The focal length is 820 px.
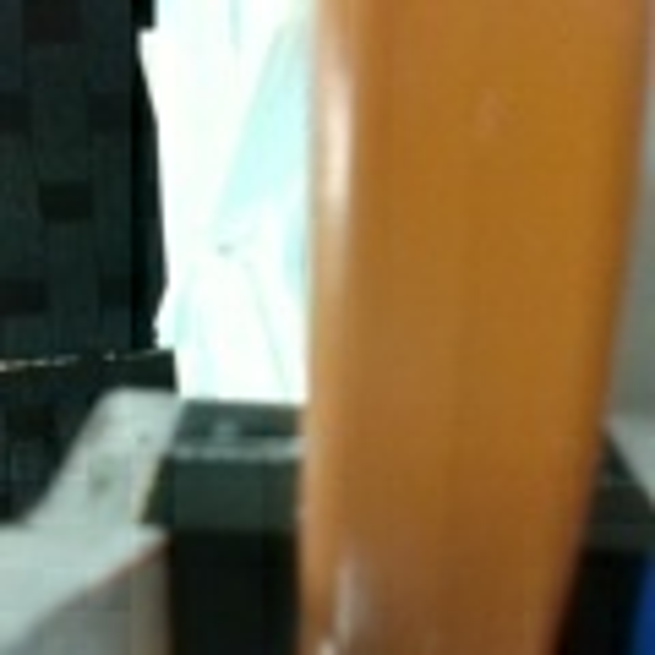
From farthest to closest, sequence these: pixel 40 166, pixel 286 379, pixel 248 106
pixel 40 166
pixel 286 379
pixel 248 106

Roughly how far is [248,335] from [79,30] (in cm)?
48.1

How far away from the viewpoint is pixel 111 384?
0.681 metres

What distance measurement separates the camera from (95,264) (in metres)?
0.635

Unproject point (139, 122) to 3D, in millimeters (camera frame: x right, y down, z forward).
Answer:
(-155, -166, 599)

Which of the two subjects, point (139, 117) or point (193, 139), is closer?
point (193, 139)

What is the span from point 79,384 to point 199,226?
53.6 centimetres

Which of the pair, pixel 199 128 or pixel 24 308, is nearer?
pixel 199 128

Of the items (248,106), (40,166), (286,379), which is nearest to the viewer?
(248,106)

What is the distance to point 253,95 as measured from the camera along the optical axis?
0.403 ft

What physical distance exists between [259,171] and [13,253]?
52.5 centimetres

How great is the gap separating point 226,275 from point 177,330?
82 millimetres

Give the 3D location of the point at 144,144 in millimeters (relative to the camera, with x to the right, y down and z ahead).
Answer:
(-153, -152, 606)

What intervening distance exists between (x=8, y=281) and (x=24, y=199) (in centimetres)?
6.5

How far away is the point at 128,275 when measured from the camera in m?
0.645

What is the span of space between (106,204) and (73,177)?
0.029 m

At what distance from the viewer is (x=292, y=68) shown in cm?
11.7

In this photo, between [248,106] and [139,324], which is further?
[139,324]

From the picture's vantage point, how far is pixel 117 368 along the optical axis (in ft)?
2.222

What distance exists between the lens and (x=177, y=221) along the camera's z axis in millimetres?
301

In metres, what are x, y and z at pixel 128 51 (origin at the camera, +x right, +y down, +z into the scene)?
(-0.156, -0.208, 0.577)

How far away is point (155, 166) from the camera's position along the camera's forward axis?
615mm

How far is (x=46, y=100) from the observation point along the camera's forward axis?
1.897ft
